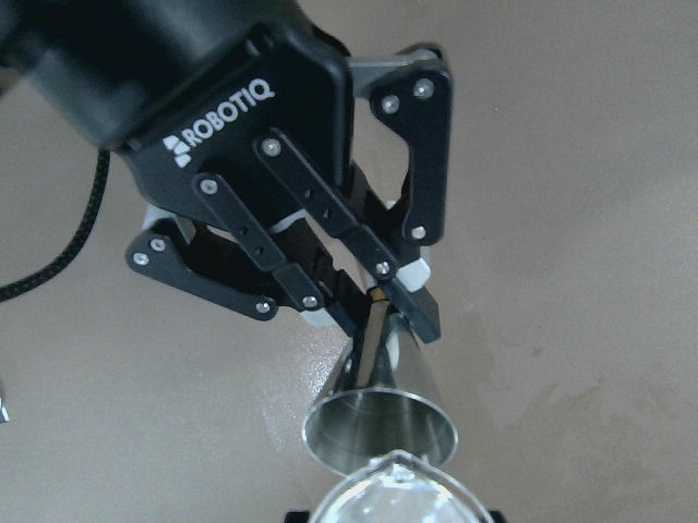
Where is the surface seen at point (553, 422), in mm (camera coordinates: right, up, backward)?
(127, -102, -316)

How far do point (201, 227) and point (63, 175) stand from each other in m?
0.26

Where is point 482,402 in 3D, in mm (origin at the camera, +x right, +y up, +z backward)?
(85, -92, -324)

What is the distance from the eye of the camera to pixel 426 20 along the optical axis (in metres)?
0.29

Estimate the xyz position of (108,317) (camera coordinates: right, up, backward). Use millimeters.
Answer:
(-181, -43, -378)

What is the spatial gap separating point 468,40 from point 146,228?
0.22 metres

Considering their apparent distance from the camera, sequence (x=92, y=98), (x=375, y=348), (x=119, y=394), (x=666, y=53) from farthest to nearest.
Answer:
(x=119, y=394)
(x=666, y=53)
(x=375, y=348)
(x=92, y=98)

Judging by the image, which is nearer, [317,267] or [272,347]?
[317,267]

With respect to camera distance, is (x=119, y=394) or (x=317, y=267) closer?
(x=317, y=267)

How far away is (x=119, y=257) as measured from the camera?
36.7 centimetres

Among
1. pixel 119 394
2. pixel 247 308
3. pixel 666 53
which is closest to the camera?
pixel 247 308

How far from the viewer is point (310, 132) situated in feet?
0.41

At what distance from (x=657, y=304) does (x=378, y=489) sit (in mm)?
232

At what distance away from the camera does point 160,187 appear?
0.449 ft

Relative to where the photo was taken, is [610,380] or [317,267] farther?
[610,380]

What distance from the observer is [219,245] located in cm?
16.9

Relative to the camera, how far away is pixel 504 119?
294mm

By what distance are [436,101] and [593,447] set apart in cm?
28.3

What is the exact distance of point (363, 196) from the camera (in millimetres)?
145

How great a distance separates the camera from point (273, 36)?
4.33 inches

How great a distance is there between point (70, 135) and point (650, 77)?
374 mm

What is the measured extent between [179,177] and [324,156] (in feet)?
0.13

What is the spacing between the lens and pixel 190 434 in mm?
379
